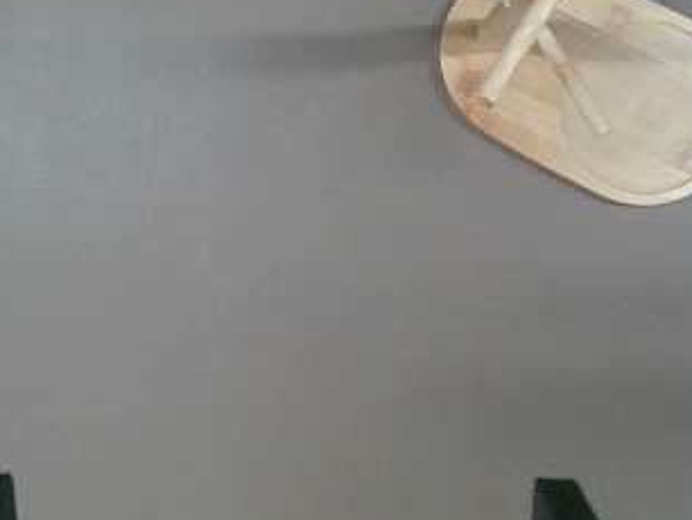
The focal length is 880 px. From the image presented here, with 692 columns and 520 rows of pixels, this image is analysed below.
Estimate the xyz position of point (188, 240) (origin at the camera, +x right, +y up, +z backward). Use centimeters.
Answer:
(-11.2, 1.4, -62.0)

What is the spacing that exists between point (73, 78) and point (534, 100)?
32.5 centimetres

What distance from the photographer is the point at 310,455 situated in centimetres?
63.4

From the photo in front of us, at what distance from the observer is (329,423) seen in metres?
0.632

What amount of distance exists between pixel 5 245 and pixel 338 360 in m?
0.250

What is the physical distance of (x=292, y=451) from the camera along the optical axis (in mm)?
633

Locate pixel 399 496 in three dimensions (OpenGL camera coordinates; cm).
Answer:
(3.7, -16.7, -63.6)

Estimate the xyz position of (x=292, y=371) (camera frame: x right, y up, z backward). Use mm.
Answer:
(-38, -78, -628)

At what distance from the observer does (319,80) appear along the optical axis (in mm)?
612

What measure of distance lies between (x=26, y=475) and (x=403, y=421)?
10.74 inches

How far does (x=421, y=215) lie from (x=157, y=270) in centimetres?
19.1

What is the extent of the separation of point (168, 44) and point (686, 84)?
0.363 meters

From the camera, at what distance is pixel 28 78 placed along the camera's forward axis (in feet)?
2.002

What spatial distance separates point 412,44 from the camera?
61.0cm

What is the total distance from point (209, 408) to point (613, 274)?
0.989 ft

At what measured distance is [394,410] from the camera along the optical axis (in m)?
0.631

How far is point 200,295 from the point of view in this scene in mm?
623

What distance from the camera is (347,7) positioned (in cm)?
60.8
